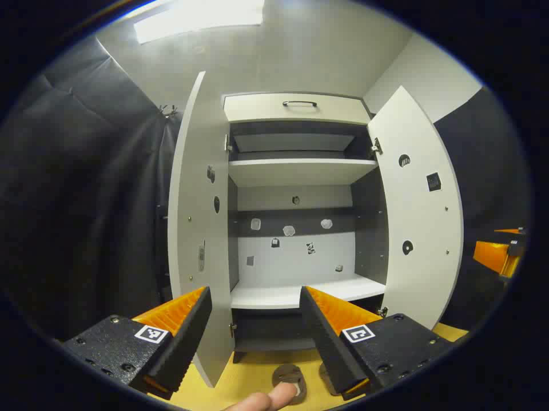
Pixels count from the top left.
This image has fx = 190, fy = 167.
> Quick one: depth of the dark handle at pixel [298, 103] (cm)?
The distance between the lens and the dark handle at pixel [298, 103] is 52.4 cm.
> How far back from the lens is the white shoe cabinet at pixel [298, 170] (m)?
The estimated depth of the white shoe cabinet at pixel [298, 170] from the camera is 0.568 m.
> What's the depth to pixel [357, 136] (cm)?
The distance from the camera to pixel [357, 136] is 59.1 cm.
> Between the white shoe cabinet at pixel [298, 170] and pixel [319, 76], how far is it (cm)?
Between pixel [319, 76] and the white shoe cabinet at pixel [298, 170], the distance is 163.7 cm.
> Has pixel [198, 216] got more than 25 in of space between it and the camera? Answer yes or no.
No.
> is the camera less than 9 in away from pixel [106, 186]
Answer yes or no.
No.
